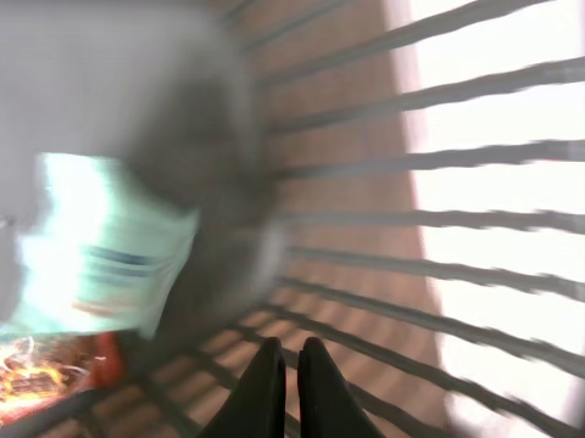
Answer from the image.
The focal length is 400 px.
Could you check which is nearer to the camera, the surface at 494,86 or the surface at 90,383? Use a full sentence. Looking at the surface at 494,86 and the surface at 90,383, what sits nearer the lens is the surface at 494,86.
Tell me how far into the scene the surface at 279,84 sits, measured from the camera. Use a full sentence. The z-distance from the camera to the surface at 279,84 is 11.1 inches.
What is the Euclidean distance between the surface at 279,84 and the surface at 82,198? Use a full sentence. The surface at 279,84 and the surface at 82,198 sit about 6.0 inches from each other.
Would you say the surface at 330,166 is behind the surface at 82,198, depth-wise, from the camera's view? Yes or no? yes
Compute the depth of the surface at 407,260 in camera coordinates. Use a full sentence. The distance from the camera to the surface at 407,260 is 9.8 inches.
